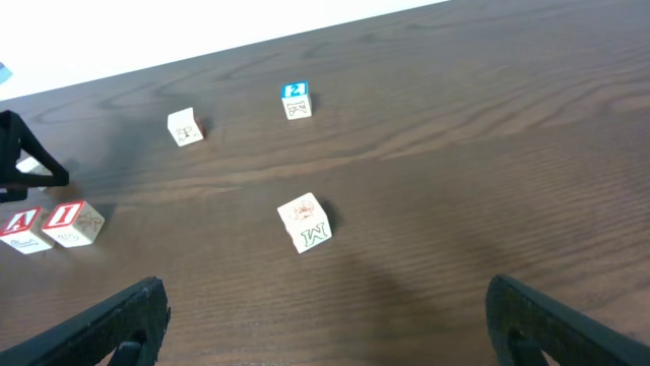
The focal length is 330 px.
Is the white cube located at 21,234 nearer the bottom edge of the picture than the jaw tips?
No.
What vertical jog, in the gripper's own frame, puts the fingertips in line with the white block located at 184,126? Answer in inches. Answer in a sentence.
The TCP, moving up or down in the gripper frame to center on the white block located at 184,126, needs to go 1.1 in down.
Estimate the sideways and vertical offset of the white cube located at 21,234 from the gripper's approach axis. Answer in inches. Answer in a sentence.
Aligning the claw with the white cube located at 21,234 in the gripper frame takes 10.7 in left and 3.7 in down.
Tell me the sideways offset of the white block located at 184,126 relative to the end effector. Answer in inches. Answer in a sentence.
The TCP must translate sideways to align with the white block located at 184,126, by 6.3 in left.
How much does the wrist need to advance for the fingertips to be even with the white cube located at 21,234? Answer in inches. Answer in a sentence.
Only counting the approach direction, the white cube located at 21,234 is forward of the fingertip plane by 6.9 in.
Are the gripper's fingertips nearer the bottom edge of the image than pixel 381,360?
No.
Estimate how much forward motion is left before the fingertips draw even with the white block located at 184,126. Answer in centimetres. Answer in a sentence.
The forward offset of the white block located at 184,126 from the gripper's fingertips along the approach axis is 29.4 cm.
